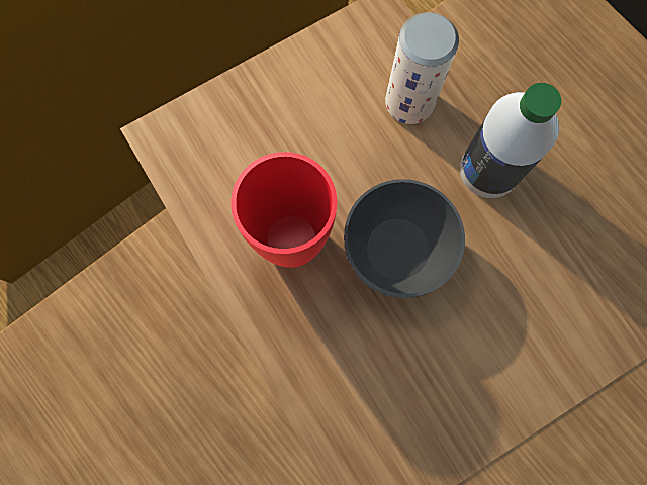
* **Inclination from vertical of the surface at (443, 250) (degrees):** 34
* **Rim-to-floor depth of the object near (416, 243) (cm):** 5.1
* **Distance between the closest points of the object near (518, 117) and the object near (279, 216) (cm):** 14.8
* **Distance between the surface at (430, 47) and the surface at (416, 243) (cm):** 19.3
